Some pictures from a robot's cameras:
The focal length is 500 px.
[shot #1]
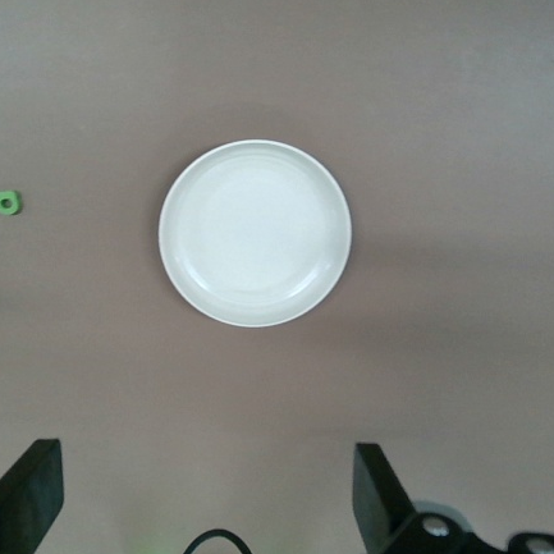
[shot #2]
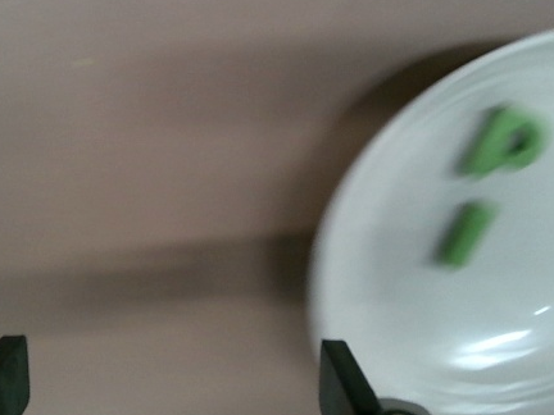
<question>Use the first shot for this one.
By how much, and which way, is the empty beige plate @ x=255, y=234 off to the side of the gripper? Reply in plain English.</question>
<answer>Maybe 2.5 centimeters to the right.</answer>
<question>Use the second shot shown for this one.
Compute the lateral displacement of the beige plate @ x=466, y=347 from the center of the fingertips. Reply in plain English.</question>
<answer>Best guess: 13.5 centimeters to the right.</answer>
